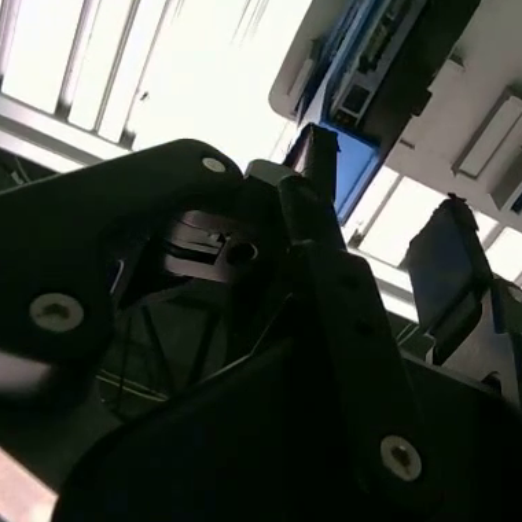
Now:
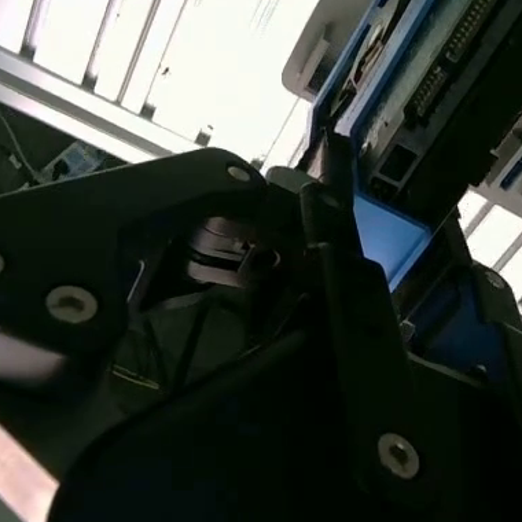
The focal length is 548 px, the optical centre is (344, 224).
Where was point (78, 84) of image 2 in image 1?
[51, 113]
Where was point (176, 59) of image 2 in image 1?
[155, 83]
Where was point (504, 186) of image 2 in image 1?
[516, 209]
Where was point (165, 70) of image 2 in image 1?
[144, 95]
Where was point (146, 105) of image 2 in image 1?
[125, 132]
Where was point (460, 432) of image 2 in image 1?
on the gripper
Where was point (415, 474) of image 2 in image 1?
on the gripper
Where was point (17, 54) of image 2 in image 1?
out of view
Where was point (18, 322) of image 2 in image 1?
on the gripper
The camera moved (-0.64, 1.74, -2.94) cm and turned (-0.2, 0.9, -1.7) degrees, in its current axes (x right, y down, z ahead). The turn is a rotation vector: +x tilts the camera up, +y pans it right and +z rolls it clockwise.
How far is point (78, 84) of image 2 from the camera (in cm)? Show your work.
In image 1: (51, 113)
Lens distortion: small
With the camera's turn undone = (51, 113) rotated by (0.2, -0.9, 1.7) degrees = (43, 101)
Shift in x = 43 - 78 = -35 px
Pixels from centre = 43 - 344 = -301 px
Depth = (focal length * move right - pixels from centre * move ahead) / shift = (548 * (-0.64) - (-301) * (-2.94)) / (-35) = (-350.72 - 884.94) / (-35) = -1235.66 / (-35) = 35.3 cm
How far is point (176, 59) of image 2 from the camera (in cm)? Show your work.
In image 1: (155, 83)
Lens distortion: small
With the camera's turn undone = (155, 83) rotated by (0.2, -0.9, 1.7) degrees = (149, 74)
Shift in x = 149 - 176 = -27 px
Pixels from centre = 149 - 344 = -195 px
Depth = (focal length * move right - pixels from centre * move ahead) / shift = (548 * (-0.64) - (-195) * (-2.94)) / (-27) = (-350.72 - 573.3) / (-27) = -924.02 / (-27) = 34.2 cm
